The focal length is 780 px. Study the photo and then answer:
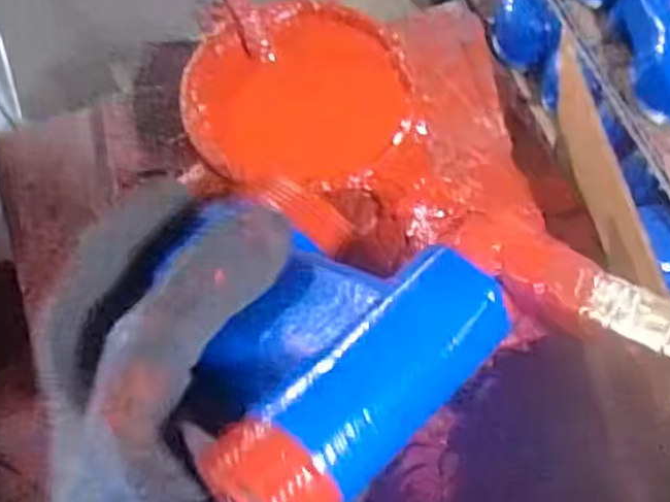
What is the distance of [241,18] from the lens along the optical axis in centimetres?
47.1

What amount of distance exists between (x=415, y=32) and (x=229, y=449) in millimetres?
465

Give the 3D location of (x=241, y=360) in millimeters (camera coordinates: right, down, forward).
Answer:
(-26, 31, 219)

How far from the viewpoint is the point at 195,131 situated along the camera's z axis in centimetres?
44.7

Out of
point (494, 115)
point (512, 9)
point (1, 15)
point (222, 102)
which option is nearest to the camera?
point (222, 102)

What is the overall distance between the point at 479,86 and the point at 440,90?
0.103 ft

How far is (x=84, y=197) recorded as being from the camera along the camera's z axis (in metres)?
0.615

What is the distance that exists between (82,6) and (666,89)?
29.28 inches

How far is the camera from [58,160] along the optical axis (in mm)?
600

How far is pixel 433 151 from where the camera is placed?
525mm

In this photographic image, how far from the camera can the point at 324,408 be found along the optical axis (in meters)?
0.176

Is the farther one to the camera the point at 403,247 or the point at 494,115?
the point at 494,115

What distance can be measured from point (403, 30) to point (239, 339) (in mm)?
417

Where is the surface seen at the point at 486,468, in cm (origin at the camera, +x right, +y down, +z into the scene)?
(13.6, 19.6, 68.1)

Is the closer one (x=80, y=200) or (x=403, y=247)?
(x=403, y=247)

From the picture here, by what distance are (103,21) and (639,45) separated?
70.6cm

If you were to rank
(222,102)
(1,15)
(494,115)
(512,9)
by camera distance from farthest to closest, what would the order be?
(1,15)
(512,9)
(494,115)
(222,102)

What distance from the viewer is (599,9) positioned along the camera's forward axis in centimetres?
70.5

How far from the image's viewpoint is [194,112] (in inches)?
17.74

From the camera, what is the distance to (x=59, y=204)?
0.605m

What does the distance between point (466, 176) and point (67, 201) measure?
0.306 metres

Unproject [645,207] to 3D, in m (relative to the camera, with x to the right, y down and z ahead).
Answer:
(0.276, -0.039, 0.669)

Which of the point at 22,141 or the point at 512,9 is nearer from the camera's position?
the point at 22,141
